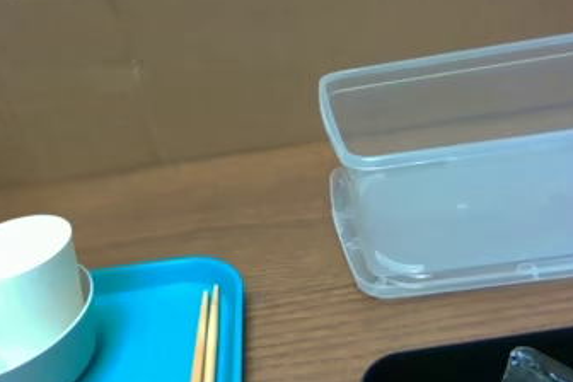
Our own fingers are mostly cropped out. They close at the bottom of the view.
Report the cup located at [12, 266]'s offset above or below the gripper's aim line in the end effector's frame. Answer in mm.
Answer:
down 123 mm
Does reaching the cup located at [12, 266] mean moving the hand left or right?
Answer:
left
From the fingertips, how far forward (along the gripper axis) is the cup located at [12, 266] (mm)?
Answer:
214 mm
